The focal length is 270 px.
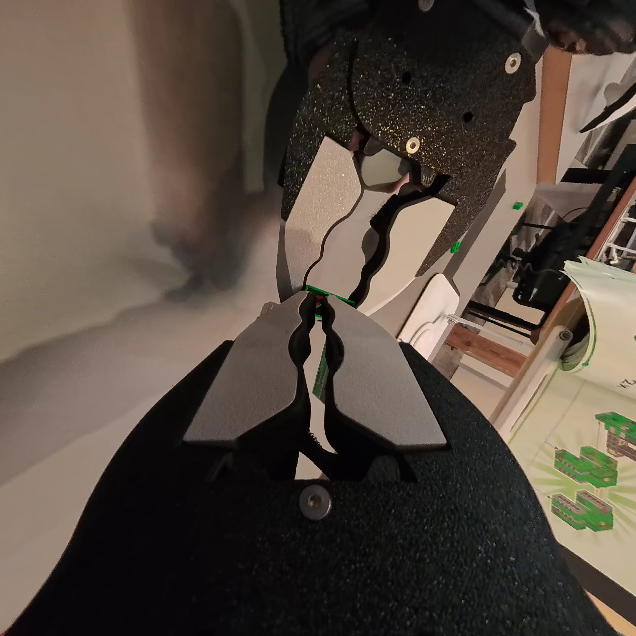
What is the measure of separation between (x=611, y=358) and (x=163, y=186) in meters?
0.413

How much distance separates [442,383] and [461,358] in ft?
12.687

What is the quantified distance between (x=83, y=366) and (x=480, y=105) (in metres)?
0.236

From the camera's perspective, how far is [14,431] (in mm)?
146

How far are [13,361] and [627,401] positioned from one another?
1.769 ft

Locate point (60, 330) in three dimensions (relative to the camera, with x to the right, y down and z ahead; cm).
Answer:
(-13.6, 0.7, 14.1)

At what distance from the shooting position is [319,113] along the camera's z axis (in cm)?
11.0

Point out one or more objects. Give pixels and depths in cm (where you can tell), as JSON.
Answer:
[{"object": "open instruction booklet", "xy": [585, 464], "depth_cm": 31.2}, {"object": "green assembly", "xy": [332, 296]}]

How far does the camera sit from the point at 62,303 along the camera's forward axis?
137mm

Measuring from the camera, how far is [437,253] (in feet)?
0.473

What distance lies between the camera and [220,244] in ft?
0.582

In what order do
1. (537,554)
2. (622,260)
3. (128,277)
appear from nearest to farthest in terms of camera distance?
(537,554)
(128,277)
(622,260)

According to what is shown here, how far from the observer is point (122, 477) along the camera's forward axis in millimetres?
56

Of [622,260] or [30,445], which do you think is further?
[622,260]

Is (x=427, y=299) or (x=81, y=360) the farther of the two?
(x=427, y=299)

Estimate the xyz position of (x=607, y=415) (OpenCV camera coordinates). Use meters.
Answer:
(0.335, 0.113, 0.309)

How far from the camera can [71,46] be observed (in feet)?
0.348

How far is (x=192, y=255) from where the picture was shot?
16.8cm
